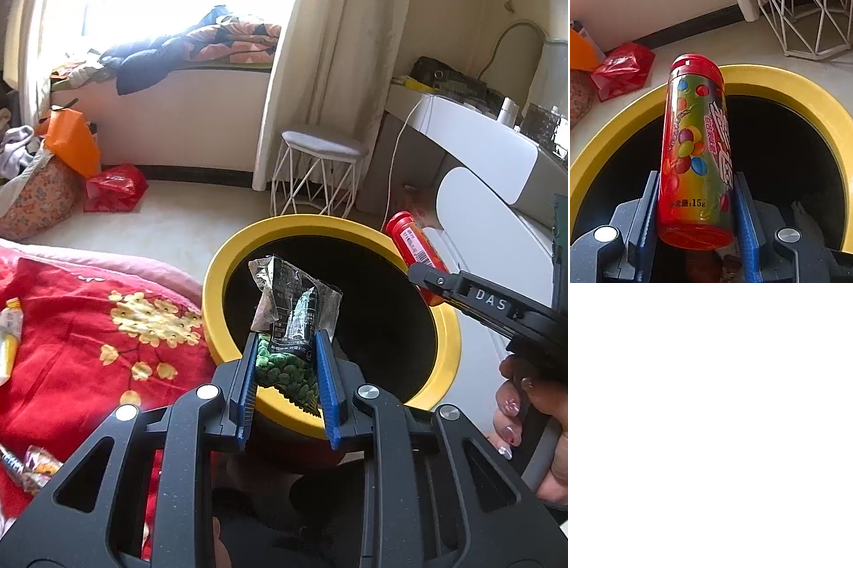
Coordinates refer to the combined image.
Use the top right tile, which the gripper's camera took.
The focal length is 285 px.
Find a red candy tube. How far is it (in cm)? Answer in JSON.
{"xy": [697, 150], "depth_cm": 10.8}
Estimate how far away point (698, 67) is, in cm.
14.0
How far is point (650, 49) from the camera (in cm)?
161.8
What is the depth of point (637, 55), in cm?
147.1
